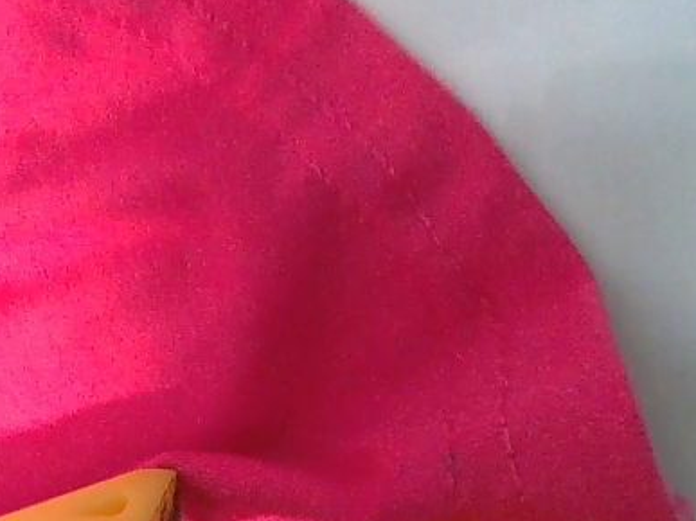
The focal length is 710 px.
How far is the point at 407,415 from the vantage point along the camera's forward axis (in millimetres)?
91

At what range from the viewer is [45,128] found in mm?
100

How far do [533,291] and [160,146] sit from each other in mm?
53

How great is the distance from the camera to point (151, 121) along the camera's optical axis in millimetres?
96

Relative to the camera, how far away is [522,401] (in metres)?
0.085

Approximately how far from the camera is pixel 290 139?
0.300ft

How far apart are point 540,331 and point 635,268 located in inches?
0.51

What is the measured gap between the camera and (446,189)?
0.088m

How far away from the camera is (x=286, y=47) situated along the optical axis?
0.091 metres

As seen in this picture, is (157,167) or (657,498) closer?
(657,498)

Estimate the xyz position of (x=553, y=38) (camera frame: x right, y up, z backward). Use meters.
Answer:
(0.023, 0.025, -0.082)

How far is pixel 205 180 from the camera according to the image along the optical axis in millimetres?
95

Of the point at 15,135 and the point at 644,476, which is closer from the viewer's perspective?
the point at 644,476

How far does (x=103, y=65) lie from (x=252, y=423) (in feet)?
0.179

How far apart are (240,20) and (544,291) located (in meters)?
0.052

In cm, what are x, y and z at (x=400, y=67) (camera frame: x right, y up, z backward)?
(0.6, 2.4, -8.9)

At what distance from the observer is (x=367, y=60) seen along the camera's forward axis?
0.090 meters

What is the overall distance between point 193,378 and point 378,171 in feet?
0.127

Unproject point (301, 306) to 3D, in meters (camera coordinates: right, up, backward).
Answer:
(-0.006, -0.006, -0.095)

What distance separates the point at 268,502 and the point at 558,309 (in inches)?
1.72
